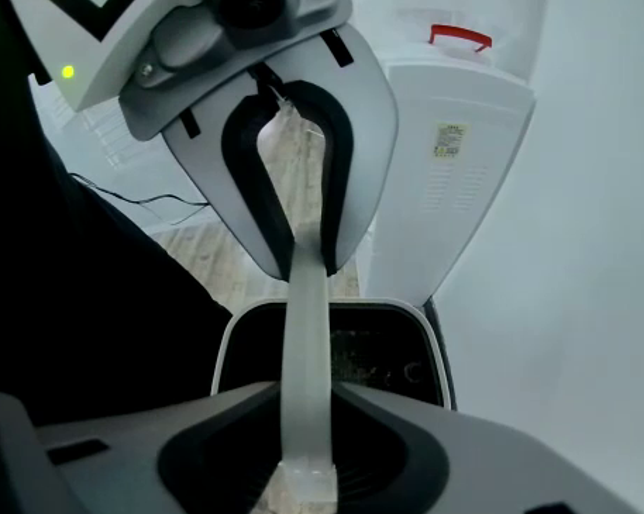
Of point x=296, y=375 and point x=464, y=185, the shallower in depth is point x=296, y=375.
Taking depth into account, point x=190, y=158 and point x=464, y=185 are 49.8 cm apart.
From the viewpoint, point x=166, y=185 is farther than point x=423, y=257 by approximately 75.5 cm.
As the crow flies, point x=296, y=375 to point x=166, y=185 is 180.4 cm.
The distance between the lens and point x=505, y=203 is 42.0 cm.
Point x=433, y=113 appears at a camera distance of 30.9 cm.
